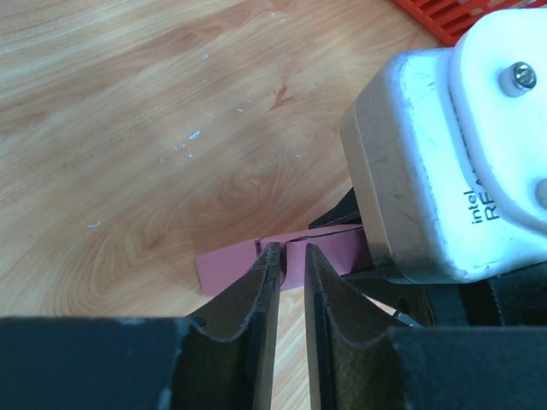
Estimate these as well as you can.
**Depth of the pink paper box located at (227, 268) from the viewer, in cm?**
20.8 centimetres.

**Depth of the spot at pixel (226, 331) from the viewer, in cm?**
7.0 centimetres.

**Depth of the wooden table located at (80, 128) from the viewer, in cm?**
20.5 centimetres.

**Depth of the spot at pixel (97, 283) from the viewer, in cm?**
20.3 centimetres.

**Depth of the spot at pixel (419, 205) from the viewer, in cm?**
5.9 centimetres.

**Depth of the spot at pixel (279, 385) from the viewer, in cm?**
25.2 centimetres.

